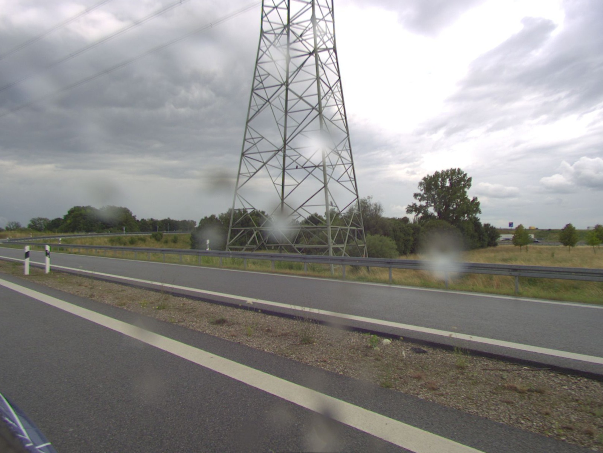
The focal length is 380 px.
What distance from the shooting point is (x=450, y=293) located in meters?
10.3

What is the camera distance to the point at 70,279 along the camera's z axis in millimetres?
13329

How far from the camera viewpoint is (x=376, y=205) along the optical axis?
6108 cm

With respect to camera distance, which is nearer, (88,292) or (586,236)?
(88,292)

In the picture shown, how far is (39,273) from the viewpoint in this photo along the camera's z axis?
51.1ft

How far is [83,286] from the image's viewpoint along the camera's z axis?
439 inches

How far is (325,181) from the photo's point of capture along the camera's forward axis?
29.6m

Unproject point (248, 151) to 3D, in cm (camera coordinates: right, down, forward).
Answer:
(-468, -646, 3332)

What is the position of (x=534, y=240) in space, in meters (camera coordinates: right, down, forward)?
(46.08, 2.66, 73.18)

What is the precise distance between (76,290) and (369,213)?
5354cm

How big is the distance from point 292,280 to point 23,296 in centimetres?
758

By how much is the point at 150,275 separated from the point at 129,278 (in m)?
1.04

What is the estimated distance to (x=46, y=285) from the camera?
37.9 ft

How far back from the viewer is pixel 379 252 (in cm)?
5306

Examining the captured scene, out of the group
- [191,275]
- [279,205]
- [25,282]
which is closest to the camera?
[25,282]

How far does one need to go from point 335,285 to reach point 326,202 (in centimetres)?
1780

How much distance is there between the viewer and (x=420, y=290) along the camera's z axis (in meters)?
10.7

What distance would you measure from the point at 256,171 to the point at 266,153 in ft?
12.7

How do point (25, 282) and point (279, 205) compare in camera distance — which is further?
point (279, 205)

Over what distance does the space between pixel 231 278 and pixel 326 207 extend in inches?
651

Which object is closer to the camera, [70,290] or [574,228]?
[70,290]

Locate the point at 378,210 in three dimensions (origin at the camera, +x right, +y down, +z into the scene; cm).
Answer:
(1257, -263, 6061)

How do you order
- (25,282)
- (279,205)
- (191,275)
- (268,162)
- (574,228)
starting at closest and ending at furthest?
(25,282), (191,275), (268,162), (279,205), (574,228)
